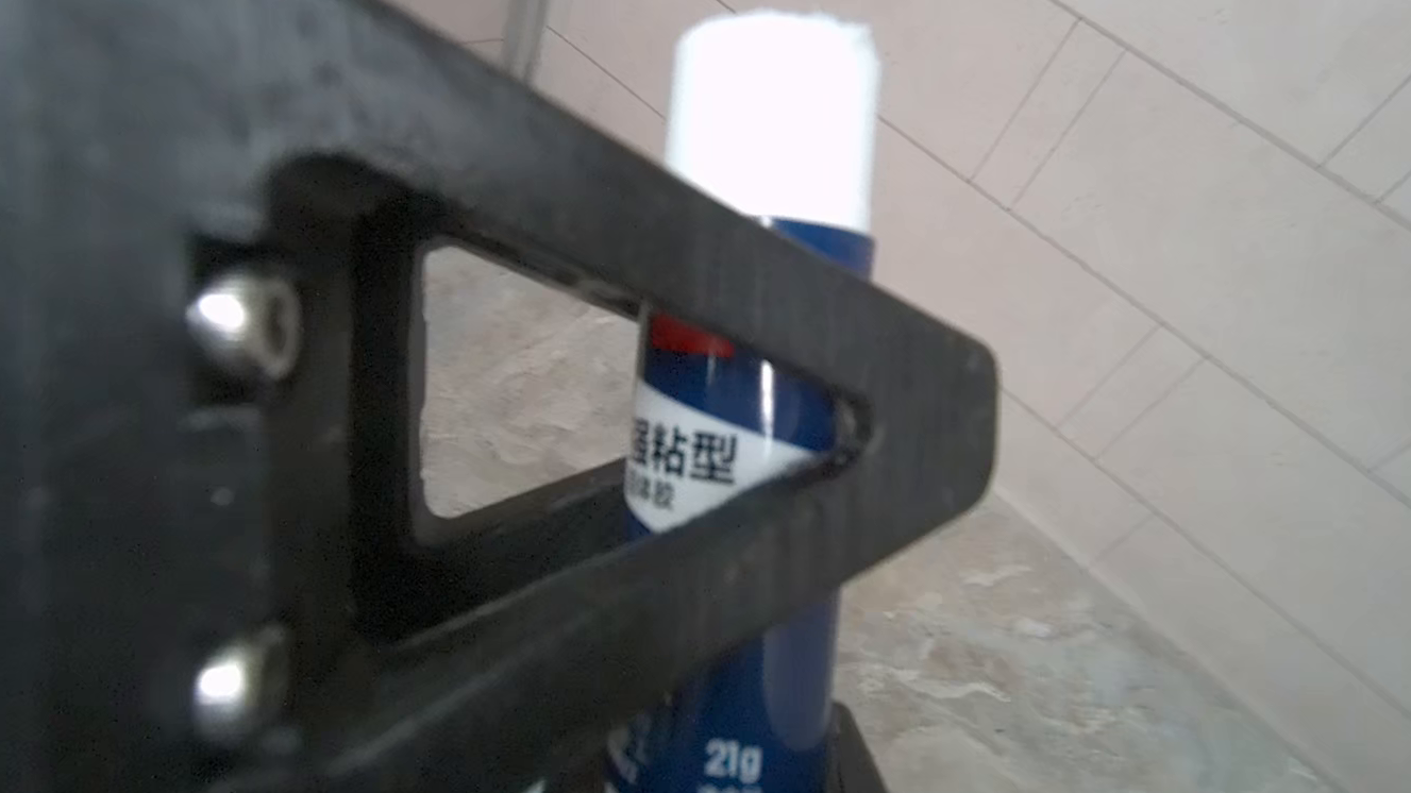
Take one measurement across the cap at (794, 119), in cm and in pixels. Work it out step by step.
True size ≈ 2.1 cm
Opposite edges: (669, 110), (876, 126)
Size in the image = √((876 - 669)² + (126 - 110)²) = 208 px
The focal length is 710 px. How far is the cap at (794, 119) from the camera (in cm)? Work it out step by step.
Distance from the camera = focal length × true size / size in the image = 710 × 2.1 / 208 = 7.2 cm
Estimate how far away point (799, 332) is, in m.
0.060
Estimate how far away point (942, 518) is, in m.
0.069
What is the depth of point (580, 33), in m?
0.750
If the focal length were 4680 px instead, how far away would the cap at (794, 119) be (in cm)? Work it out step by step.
Distance from the camera = focal length × true size / size in the image = 4680 × 2.1 / 208 = 47.2 cm
